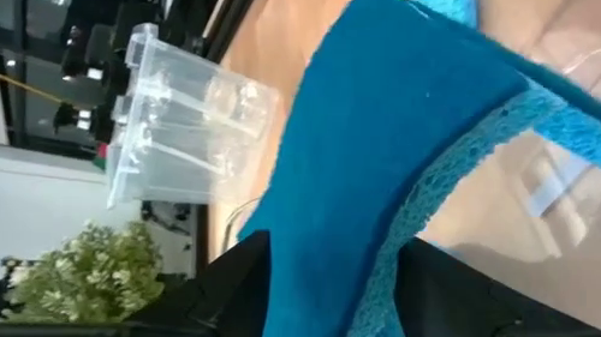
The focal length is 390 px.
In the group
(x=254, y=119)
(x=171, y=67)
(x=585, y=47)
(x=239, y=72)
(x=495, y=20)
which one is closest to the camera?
(x=585, y=47)

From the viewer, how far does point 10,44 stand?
325.0 centimetres

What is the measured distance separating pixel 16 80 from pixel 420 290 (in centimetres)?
426.6

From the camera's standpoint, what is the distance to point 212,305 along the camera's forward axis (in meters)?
0.063

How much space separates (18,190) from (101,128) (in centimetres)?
390.8

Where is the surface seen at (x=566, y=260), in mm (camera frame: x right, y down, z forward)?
(113, 40, 164)

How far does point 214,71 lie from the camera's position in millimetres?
397

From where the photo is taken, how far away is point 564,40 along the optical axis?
0.610 feet

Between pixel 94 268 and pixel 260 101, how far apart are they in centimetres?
23.9

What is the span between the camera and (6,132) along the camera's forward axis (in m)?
3.569

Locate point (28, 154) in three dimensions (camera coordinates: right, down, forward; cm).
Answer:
(-263.6, -13.8, 371.6)

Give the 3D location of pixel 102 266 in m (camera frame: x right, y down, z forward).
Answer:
(-0.193, 0.096, 0.372)

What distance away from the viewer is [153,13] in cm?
236.9

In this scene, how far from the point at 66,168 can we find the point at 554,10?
4399 mm

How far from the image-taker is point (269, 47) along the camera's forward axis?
0.506 metres

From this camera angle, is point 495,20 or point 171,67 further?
point 171,67

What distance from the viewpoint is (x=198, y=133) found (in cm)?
40.8

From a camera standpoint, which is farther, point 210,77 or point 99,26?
point 99,26

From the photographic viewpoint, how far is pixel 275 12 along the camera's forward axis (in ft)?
1.692

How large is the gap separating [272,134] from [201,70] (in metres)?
0.104

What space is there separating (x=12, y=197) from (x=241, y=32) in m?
3.854

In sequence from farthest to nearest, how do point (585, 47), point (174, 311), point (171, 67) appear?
point (171, 67), point (585, 47), point (174, 311)

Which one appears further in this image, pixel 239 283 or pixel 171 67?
pixel 171 67
